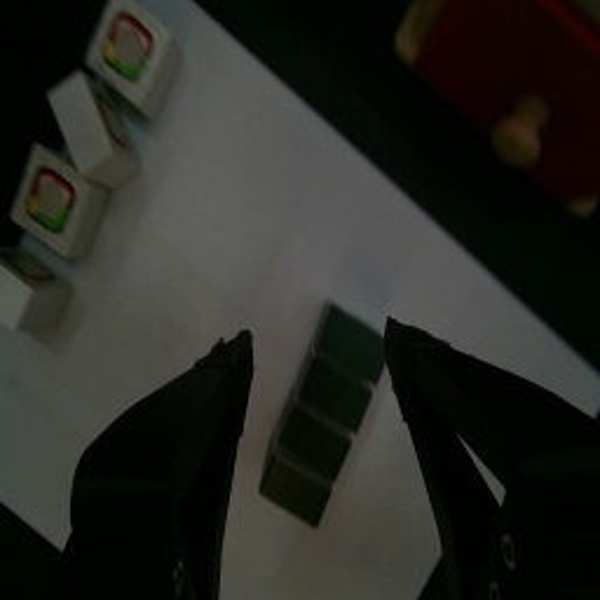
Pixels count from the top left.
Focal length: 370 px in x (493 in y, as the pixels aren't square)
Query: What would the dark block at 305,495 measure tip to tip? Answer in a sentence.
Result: I'd guess 3.7 centimetres.
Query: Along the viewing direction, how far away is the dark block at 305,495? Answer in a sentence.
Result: I'd say 21.3 centimetres.
